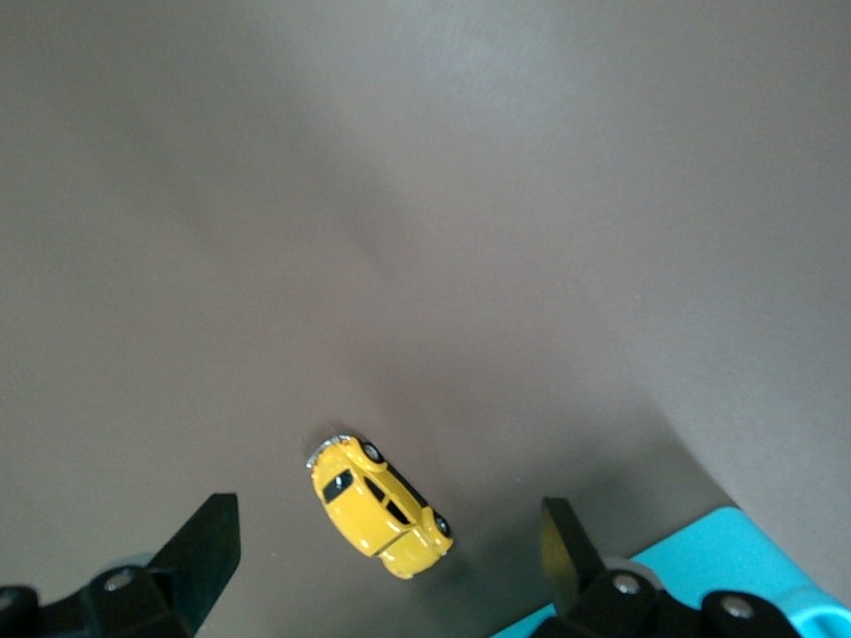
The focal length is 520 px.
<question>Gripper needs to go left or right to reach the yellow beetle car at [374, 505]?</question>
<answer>left</answer>
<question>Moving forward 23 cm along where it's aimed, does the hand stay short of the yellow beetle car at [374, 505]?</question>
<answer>no</answer>
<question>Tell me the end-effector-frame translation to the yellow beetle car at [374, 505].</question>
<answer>2.1 cm left, then 7.2 cm down, then 14.7 cm forward</answer>
